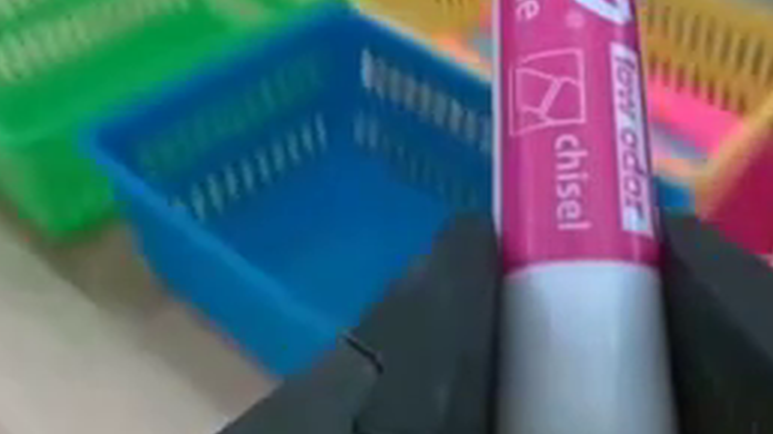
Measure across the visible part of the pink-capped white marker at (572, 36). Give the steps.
Actual size ~ 1.6 cm
Edges: (496, 38), (640, 36)
Size in pixels = sqrt((640 - 496)**2 + (38 - 36)**2) = 144 px
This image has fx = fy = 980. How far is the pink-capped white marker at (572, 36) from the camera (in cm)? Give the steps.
Distance from the camera = focal length * actual size / size in pixels = 980 * 1.6 / 144 = 10.9 cm
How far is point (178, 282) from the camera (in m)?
0.300
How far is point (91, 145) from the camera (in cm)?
28.4
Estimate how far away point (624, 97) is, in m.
0.105
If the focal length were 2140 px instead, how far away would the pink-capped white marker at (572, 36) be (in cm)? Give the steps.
Distance from the camera = focal length * actual size / size in pixels = 2140 * 1.6 / 144 = 23.8 cm
